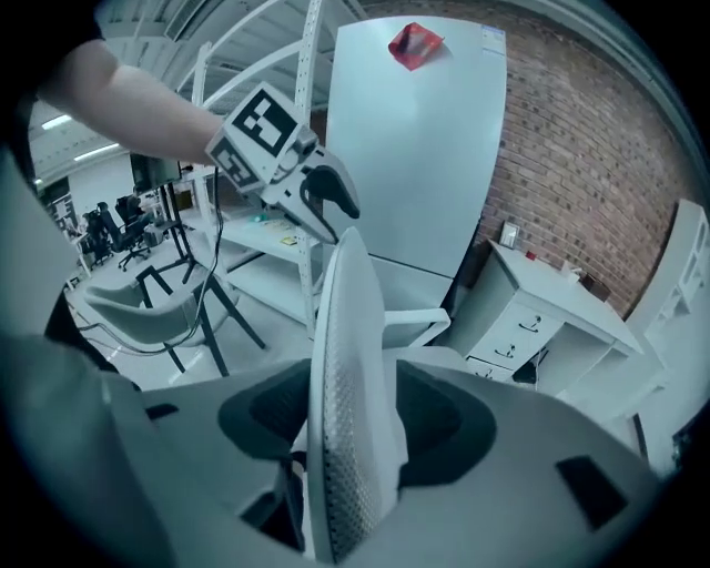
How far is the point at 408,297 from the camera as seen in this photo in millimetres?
624

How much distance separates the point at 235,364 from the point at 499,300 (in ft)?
4.632

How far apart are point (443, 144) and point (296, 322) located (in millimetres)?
1196

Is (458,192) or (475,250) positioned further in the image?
(475,250)

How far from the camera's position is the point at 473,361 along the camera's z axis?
714 mm

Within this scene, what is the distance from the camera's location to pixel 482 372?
0.704 m

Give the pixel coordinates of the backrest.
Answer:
(350, 377)

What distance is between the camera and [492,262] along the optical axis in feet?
2.573

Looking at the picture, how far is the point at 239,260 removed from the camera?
138.8 centimetres

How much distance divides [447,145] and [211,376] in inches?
56.27

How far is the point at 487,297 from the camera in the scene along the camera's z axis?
727 mm

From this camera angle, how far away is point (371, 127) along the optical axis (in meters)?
0.378

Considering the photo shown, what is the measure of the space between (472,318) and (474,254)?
418mm

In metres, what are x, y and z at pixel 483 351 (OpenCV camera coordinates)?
(0.630, 0.338, 0.666)

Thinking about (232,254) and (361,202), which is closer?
(361,202)

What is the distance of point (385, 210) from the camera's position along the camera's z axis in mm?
498

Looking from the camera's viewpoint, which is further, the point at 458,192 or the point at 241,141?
the point at 458,192

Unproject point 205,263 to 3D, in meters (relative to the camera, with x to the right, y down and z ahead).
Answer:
(-1.491, -0.187, 1.355)
